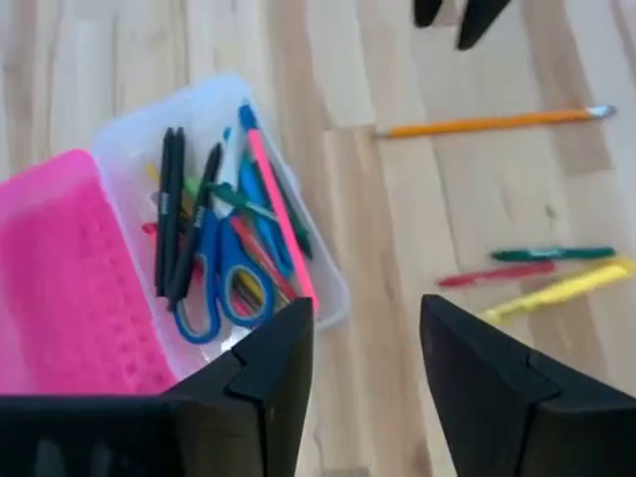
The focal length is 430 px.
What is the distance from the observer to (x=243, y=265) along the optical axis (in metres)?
0.318

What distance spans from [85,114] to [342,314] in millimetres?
294

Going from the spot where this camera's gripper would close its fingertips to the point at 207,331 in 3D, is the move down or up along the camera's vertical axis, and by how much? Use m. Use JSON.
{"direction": "down", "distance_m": 0.047}

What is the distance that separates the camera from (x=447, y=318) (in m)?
0.089

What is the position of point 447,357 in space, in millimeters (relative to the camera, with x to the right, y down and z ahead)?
(26, 24, 86)

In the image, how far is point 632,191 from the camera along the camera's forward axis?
12.61 inches

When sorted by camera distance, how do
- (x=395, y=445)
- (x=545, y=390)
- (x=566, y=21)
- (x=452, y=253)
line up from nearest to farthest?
(x=545, y=390), (x=395, y=445), (x=452, y=253), (x=566, y=21)

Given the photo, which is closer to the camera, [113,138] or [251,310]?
[251,310]

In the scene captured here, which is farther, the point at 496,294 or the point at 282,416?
the point at 496,294

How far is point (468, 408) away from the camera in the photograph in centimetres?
7.7

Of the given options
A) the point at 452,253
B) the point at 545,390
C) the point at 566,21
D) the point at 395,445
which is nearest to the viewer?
the point at 545,390

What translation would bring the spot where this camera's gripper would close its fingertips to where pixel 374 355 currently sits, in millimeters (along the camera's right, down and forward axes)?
(29, 67, 208)

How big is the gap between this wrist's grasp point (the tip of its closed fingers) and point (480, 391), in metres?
0.040

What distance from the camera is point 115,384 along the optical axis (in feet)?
1.083

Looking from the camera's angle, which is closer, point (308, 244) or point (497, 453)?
point (497, 453)

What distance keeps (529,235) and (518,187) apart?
39 millimetres

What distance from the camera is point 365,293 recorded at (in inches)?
12.92

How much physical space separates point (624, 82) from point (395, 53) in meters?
0.188

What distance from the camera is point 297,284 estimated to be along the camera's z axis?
0.323m

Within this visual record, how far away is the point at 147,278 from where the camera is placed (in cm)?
31.3

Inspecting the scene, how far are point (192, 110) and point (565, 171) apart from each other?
30.5 centimetres

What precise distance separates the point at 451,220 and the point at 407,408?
14.5cm

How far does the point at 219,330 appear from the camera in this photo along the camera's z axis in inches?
12.26

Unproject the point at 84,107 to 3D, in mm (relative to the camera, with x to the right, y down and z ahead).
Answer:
(-212, -119, 395)

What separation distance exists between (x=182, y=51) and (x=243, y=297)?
238mm

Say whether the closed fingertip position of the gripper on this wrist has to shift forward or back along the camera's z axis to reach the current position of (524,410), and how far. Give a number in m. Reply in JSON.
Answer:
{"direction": "back", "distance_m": 0.050}

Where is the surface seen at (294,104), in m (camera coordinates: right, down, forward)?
(-0.020, -0.116, 0.371)
